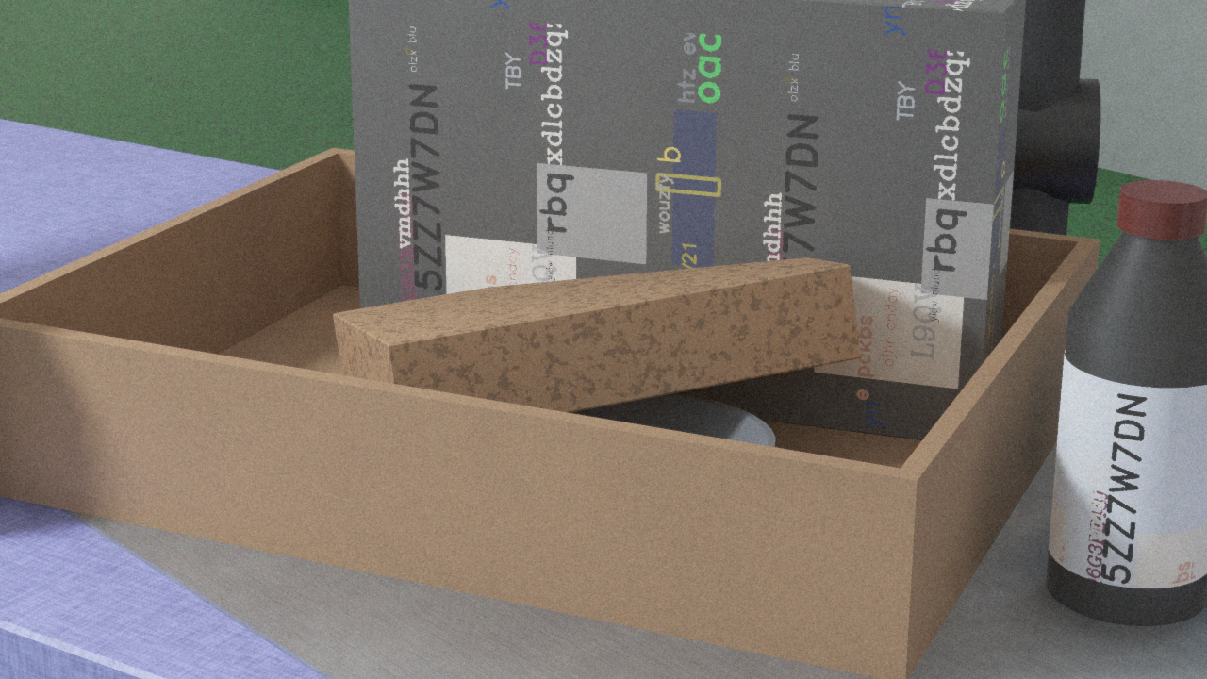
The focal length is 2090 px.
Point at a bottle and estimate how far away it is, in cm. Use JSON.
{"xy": [1136, 421], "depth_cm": 72.7}
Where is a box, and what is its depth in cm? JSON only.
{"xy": [609, 334], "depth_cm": 83.0}
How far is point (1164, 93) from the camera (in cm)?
374.3
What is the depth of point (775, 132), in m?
0.885
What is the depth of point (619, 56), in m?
0.897
